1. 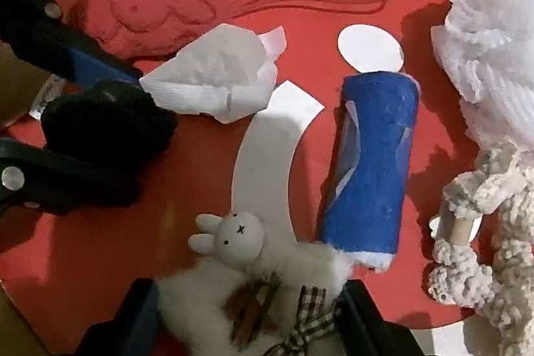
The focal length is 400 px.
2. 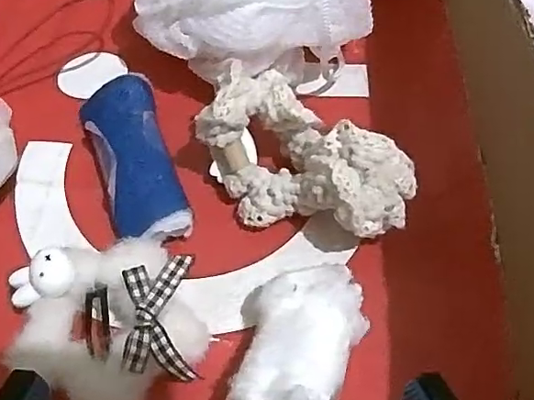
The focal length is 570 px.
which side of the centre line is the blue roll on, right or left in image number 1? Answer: right
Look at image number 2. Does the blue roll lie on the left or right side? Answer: left
